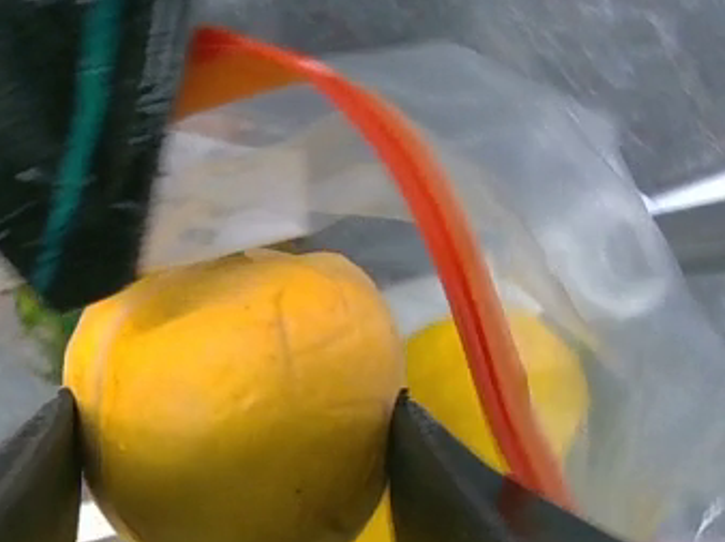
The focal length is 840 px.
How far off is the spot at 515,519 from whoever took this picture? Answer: Approx. 9.2 centimeters
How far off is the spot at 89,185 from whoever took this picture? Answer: Approx. 9.1 centimeters
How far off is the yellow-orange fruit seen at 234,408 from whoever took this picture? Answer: Approx. 12.2 centimeters
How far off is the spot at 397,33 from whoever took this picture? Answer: Approx. 36.9 centimeters
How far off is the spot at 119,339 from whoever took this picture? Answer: Approx. 12.7 centimeters
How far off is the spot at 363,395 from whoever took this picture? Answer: Approx. 13.3 centimeters
